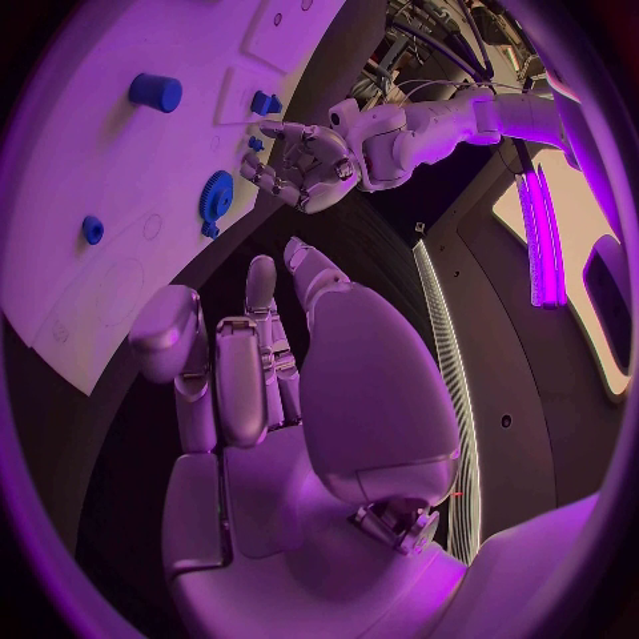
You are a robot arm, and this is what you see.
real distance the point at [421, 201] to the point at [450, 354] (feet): 6.0
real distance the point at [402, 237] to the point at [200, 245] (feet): 9.7
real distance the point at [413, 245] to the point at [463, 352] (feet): 5.7
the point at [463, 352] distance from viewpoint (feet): 4.6
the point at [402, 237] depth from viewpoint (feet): 8.4
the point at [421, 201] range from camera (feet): 7.2
